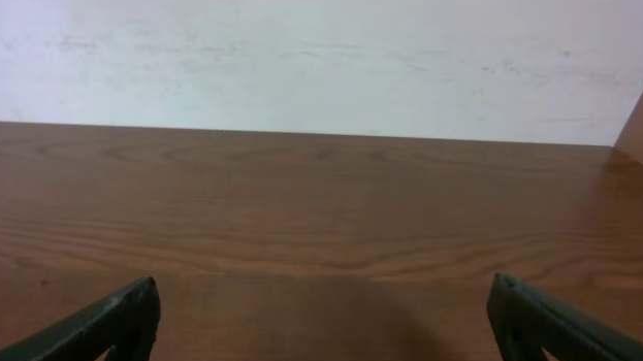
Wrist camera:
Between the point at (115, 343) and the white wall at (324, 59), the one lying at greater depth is the white wall at (324, 59).
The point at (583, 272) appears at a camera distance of thirteen inches.
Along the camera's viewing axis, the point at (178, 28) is twenty inches out.
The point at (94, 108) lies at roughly twenty-three inches from the camera.
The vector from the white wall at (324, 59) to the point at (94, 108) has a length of sixteen inches.
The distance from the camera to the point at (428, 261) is thirteen inches.
